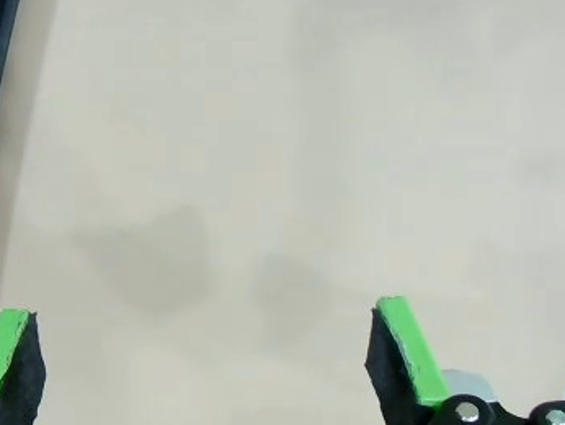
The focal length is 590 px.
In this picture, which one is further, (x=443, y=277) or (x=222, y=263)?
(x=443, y=277)

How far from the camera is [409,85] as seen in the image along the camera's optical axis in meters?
0.26

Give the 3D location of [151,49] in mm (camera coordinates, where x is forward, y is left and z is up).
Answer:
(236, 54, 68)

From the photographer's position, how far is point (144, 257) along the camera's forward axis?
9.60 inches

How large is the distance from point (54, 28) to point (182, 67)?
0.188 feet

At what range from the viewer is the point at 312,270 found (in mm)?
258

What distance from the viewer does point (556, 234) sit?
0.924 ft

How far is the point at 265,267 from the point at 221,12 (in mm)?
111

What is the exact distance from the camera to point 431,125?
0.861 feet

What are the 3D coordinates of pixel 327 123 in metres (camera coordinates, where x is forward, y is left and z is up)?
(0.253, -0.020, 0.038)

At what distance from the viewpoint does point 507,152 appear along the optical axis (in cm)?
27.1

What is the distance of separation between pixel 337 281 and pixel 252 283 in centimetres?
3.8

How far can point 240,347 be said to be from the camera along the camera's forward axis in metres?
0.26

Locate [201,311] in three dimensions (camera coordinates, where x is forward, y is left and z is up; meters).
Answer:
(0.251, 0.034, -0.043)

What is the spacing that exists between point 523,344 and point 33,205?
24.5cm

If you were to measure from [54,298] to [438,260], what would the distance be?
0.17 meters

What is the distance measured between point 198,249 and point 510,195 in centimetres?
15.0

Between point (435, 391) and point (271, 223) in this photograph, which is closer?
point (435, 391)

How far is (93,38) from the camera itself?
23.0 cm

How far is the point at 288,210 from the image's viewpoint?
0.25 m

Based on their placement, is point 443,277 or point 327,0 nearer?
point 327,0

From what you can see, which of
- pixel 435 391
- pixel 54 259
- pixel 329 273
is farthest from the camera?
pixel 329 273

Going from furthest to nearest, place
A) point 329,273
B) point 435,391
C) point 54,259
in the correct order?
point 329,273 → point 54,259 → point 435,391
